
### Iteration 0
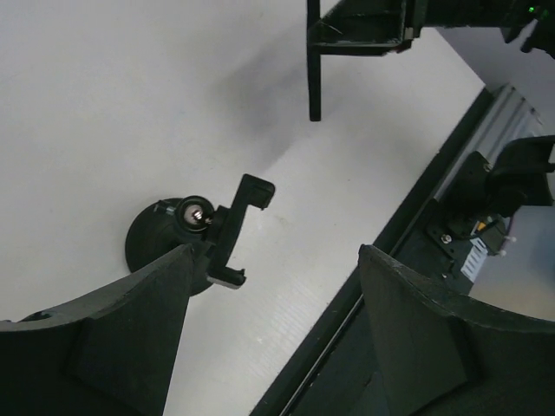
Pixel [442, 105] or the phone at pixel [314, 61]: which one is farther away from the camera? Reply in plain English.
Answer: Between pixel [442, 105] and the phone at pixel [314, 61], the object deeper in the scene is pixel [442, 105].

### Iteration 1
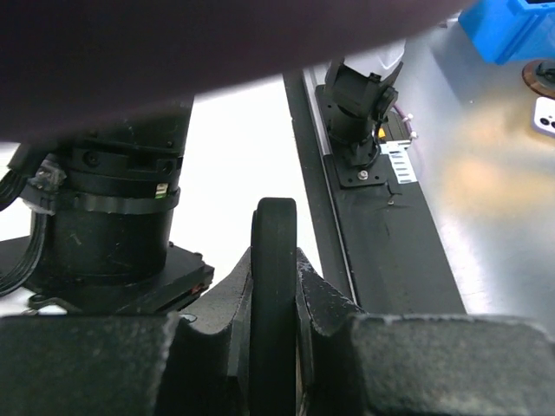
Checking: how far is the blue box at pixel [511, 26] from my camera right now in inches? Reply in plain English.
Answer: From the viewpoint of this photo, the blue box at pixel [511, 26] is 22.1 inches away.
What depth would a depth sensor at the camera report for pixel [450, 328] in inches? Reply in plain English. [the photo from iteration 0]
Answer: From where the picture was taken, pixel [450, 328] is about 2.8 inches away.

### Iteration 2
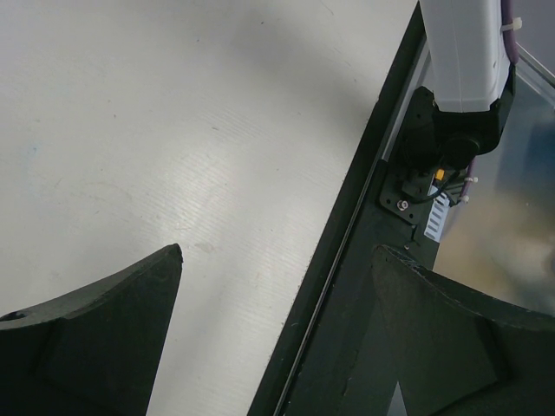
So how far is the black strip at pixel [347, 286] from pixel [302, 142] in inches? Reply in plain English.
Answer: The distance of the black strip at pixel [347, 286] from pixel [302, 142] is about 7.2 inches.
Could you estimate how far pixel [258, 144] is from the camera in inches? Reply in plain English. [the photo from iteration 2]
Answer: In camera coordinates, pixel [258, 144] has a depth of 15.5 inches.
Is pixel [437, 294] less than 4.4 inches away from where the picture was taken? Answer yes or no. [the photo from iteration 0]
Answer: yes
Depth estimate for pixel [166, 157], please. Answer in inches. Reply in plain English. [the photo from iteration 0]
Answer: By my estimate, pixel [166, 157] is 15.9 inches from the camera.
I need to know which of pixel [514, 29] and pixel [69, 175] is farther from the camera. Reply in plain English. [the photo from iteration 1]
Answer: Between pixel [514, 29] and pixel [69, 175], the one lying at greater depth is pixel [514, 29].
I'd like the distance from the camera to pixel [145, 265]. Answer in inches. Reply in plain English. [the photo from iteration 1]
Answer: The depth of pixel [145, 265] is 5.7 inches.
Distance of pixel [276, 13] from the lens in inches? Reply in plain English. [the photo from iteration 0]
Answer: The distance from the camera to pixel [276, 13] comes out to 20.1 inches.
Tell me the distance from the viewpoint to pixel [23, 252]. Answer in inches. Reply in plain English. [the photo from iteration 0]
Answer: Pixel [23, 252] lies at roughly 13.1 inches from the camera.
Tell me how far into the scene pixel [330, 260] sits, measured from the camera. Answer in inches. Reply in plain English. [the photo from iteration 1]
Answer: The estimated depth of pixel [330, 260] from the camera is 17.3 inches.
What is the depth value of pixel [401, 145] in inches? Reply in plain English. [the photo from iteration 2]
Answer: Looking through the camera, pixel [401, 145] is about 18.0 inches away.
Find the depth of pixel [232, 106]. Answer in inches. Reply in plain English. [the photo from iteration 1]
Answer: The distance from the camera to pixel [232, 106] comes out to 21.4 inches.
